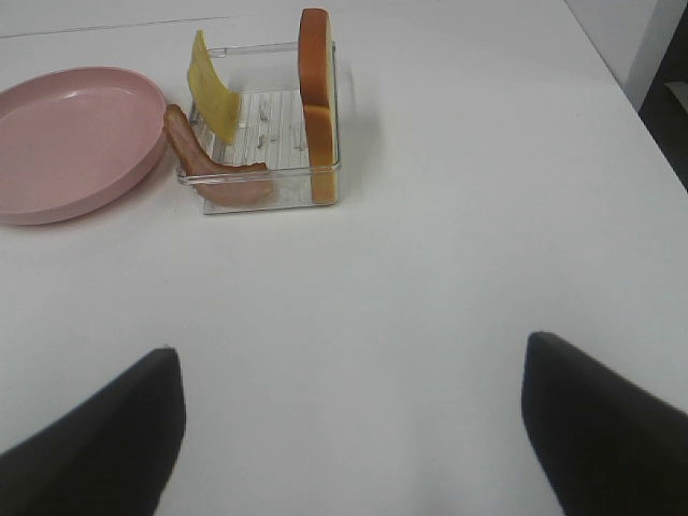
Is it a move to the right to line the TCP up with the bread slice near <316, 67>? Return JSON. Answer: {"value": false}
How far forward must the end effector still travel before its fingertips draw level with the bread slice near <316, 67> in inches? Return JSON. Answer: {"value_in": 11.7}
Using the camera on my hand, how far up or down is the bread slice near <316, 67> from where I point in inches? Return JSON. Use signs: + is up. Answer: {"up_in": 1.9}
